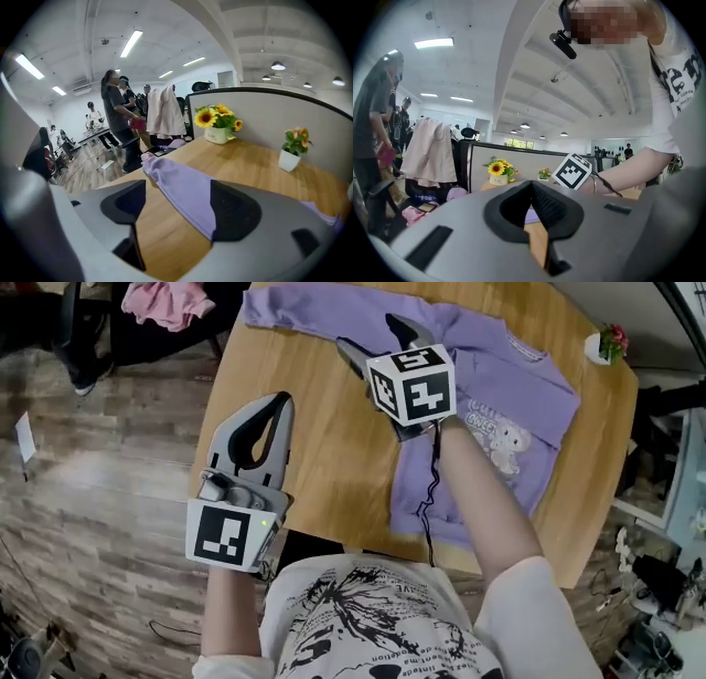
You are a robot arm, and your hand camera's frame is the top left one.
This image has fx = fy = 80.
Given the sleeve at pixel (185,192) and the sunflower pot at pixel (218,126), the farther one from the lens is the sunflower pot.
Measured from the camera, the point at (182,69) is 162.0 inches away.
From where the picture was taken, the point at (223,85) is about 140.8 inches away.
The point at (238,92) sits 12.4 inches from the camera.
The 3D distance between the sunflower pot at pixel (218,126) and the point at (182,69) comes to 222.5 inches.
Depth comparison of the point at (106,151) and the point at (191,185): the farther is the point at (106,151).
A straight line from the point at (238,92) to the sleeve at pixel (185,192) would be 18.6 inches long.
